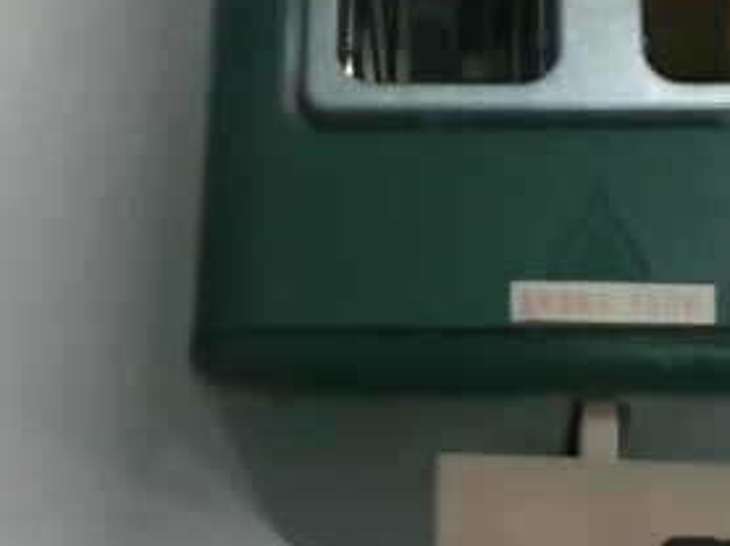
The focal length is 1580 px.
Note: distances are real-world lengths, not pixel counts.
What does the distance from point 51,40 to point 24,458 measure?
11.6 centimetres

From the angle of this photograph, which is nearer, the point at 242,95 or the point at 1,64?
the point at 242,95

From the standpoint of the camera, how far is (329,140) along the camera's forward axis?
0.792 feet

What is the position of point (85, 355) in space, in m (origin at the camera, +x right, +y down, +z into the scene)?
(-0.070, 0.021, 0.405)

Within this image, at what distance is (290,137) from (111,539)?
176 mm

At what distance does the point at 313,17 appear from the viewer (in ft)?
0.824

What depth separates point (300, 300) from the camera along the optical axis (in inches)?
9.20

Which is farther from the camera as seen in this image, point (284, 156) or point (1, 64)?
point (1, 64)

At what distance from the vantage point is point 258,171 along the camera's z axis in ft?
0.790

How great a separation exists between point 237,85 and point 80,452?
173mm

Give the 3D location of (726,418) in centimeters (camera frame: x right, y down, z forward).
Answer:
(5.6, 2.3, 24.3)

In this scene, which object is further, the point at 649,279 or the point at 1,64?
the point at 1,64

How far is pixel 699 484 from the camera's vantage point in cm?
23.0

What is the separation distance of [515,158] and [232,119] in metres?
0.044

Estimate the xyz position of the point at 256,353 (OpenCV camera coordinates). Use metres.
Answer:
(-0.016, 0.012, 0.234)

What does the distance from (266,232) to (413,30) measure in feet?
0.410

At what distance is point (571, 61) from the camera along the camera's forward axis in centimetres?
24.2

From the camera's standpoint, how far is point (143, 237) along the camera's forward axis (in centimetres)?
41.6

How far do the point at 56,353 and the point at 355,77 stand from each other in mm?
168

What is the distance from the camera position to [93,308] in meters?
0.410

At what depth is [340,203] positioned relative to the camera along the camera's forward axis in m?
0.238
